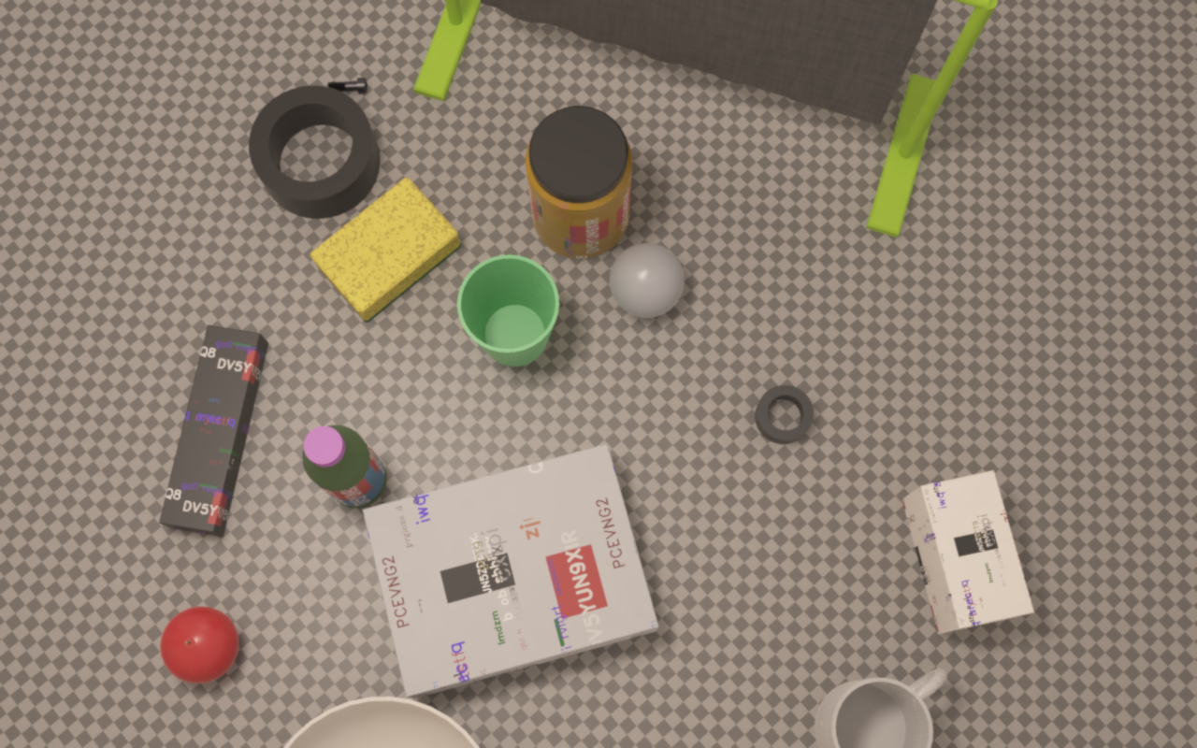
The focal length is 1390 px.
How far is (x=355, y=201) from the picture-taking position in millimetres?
1285

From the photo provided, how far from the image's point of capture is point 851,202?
1296 mm

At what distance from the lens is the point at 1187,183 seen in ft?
4.266

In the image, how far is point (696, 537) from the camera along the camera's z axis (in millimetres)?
1221

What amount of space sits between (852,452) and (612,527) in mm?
235

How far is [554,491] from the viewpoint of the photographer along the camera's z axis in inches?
46.00

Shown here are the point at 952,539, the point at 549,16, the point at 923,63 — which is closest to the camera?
the point at 952,539

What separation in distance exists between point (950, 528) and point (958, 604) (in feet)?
0.203

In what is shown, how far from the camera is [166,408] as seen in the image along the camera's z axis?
1248 mm

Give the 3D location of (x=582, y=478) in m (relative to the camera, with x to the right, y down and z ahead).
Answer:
(-0.014, 0.088, 1.171)

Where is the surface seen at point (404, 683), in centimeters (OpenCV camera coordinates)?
(-15.8, 25.2, 113.1)

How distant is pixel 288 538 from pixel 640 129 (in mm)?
497

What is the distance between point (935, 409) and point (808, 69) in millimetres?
324

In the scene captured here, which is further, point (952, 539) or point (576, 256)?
point (576, 256)

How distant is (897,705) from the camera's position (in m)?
1.182

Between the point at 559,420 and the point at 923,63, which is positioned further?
the point at 923,63

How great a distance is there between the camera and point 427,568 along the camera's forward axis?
45.39 inches
